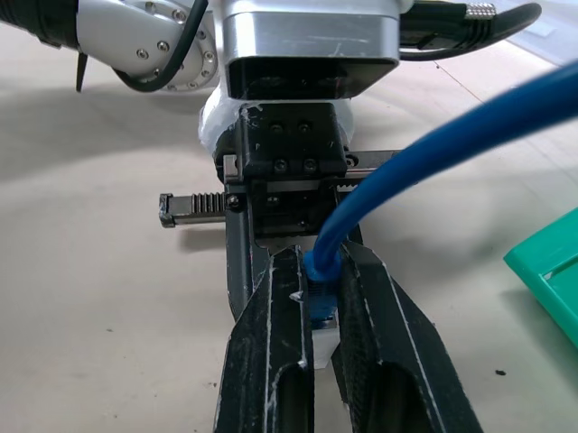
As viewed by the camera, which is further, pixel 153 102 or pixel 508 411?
pixel 153 102

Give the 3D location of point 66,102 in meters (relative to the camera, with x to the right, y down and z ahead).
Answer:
(-0.134, -0.070, 0.216)

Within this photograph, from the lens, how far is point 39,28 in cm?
16.4

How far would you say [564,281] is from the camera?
0.126m

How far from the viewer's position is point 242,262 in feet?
0.360

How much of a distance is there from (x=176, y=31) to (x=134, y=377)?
152 millimetres

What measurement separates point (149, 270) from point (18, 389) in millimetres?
56

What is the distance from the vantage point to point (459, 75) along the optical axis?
0.934 feet

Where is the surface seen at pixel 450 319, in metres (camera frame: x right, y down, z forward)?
(0.067, 0.042, 0.143)

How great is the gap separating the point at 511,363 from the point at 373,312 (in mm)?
104

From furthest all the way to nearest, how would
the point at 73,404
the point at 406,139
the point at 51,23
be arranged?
the point at 406,139 → the point at 51,23 → the point at 73,404

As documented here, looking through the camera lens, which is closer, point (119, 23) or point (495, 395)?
point (495, 395)

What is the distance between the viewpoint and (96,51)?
17.3cm

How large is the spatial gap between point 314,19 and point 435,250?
0.402 ft

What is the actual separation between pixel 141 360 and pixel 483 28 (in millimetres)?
162

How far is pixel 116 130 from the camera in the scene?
0.206 metres

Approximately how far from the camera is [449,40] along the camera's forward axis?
0.115 metres

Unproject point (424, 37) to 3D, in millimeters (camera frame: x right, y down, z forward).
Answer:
(44, -57, 112)

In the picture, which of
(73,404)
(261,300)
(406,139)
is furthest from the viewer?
(406,139)

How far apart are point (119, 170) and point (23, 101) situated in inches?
3.54

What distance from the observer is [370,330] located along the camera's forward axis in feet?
0.206

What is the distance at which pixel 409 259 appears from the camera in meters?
0.160

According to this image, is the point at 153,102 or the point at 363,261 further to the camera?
the point at 153,102
